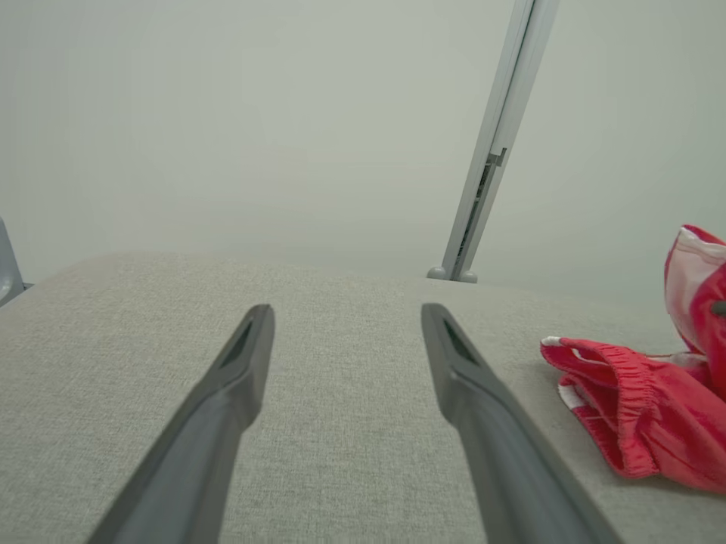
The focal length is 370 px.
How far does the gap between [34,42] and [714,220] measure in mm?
1379

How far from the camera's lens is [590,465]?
234 millimetres

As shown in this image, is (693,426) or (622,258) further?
(622,258)

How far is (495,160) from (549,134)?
10.7 centimetres

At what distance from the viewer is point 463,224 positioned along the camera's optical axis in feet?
2.585

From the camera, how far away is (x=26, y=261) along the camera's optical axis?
784mm

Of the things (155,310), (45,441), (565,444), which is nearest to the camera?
(45,441)

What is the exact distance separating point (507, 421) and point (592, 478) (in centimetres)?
22.3

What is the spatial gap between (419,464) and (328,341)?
12.7cm

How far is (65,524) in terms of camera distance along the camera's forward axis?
159mm

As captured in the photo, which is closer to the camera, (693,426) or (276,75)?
(693,426)

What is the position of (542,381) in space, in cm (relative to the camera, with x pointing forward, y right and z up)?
(30.0, 14.8, -9.1)

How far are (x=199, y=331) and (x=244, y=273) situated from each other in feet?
0.397

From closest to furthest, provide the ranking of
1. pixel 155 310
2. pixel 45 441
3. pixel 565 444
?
1. pixel 45 441
2. pixel 565 444
3. pixel 155 310

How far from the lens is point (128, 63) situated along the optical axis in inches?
24.97

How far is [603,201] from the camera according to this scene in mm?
772

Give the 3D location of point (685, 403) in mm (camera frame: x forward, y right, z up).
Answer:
(220, 199, -81)

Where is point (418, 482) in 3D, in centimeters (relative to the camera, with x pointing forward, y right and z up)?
(20.6, 3.2, -12.1)

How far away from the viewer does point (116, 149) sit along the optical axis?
69.4 centimetres

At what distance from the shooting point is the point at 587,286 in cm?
85.5

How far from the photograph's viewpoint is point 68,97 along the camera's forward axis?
650 mm

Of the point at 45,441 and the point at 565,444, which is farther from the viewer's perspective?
the point at 565,444

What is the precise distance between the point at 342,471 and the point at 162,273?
0.979 feet
